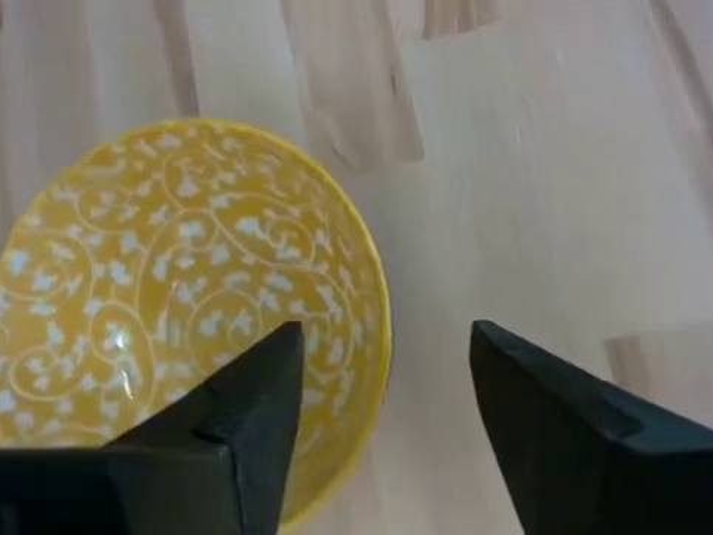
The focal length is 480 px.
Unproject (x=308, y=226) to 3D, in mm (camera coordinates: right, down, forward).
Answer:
(-17, -14, 170)

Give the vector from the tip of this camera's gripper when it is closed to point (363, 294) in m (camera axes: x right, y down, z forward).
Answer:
(-0.007, -0.012, 0.024)

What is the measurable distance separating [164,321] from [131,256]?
27 mm

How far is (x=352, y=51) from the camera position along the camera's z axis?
19.9 centimetres

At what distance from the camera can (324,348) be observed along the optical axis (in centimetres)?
17.3

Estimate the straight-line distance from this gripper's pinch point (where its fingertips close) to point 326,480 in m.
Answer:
0.04

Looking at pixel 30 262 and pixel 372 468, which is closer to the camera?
pixel 30 262

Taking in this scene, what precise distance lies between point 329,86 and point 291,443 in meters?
0.15

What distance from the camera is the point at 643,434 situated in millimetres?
61

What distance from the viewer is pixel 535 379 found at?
79mm

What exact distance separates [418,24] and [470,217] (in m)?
0.08

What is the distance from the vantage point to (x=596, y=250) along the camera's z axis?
0.17m

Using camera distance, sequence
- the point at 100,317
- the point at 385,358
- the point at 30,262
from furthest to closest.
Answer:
the point at 100,317, the point at 30,262, the point at 385,358

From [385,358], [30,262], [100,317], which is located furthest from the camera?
[100,317]

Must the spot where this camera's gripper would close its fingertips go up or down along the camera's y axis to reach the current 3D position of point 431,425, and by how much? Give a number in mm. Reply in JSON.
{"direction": "down", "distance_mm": 37}

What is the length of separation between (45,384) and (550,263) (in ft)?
0.57

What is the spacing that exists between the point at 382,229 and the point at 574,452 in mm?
126

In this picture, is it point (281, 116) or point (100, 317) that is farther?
point (281, 116)

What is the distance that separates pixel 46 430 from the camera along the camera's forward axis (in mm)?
139

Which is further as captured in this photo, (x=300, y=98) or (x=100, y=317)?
(x=300, y=98)

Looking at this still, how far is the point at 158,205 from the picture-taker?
17.0 cm

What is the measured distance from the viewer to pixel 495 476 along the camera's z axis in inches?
6.59

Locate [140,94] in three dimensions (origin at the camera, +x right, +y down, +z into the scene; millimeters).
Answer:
(-94, -75, 209)

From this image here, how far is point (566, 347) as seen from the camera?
17.1cm

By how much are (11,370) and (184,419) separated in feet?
0.36

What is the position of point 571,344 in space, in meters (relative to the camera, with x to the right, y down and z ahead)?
(0.075, 0.027, 0.171)

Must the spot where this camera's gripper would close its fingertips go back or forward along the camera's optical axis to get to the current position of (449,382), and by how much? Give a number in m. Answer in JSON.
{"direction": "forward", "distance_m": 0.065}
